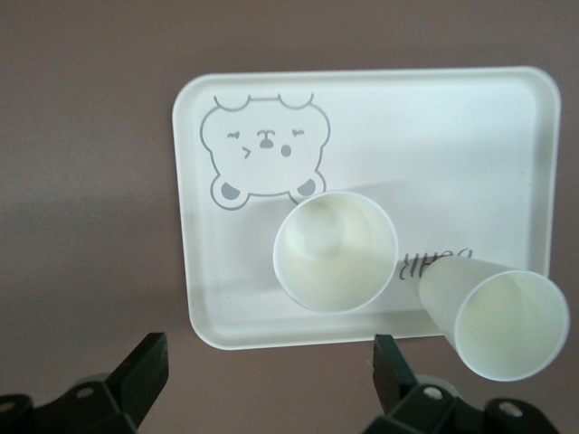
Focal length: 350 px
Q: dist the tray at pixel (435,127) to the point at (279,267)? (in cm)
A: They're about 17.5 centimetres apart.
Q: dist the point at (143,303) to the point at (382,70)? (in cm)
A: They're about 27.6 centimetres apart.
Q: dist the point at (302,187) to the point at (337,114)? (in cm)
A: They're about 6.5 centimetres apart.
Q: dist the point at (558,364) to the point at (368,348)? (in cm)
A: They're about 18.3 centimetres apart.
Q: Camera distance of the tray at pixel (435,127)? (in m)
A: Depth: 0.286 metres.
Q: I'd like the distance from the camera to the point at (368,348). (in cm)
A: Close to 31.3 centimetres.
